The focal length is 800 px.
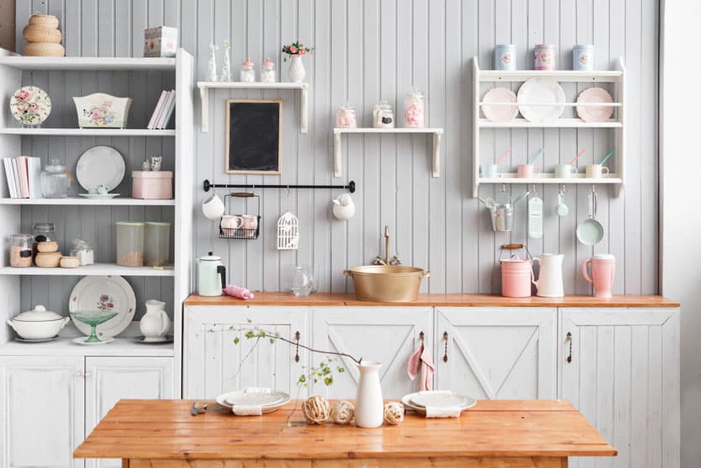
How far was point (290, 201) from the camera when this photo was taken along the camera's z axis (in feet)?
14.1

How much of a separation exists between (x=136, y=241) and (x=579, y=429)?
253 centimetres

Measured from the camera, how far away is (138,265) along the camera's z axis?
4.13 m

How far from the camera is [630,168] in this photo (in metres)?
4.29

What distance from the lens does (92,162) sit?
4.28m

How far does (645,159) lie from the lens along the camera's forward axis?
14.1 ft

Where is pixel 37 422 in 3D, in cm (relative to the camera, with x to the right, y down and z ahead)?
(-155, 93, 393)

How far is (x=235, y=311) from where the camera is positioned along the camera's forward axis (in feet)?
12.9

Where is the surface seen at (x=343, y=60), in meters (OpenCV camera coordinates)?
(-0.04, -0.93, 4.26)

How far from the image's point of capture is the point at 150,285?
4.30 m

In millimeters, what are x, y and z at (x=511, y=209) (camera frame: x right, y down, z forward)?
(844, -126, 4169)

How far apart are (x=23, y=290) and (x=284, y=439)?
2.52 metres

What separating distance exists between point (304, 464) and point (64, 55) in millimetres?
2846

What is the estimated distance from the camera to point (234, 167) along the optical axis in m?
4.28

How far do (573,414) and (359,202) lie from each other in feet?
6.34

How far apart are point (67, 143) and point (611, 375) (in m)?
3.08

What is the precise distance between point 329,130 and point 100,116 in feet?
3.89

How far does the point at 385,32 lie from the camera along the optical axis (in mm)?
4256
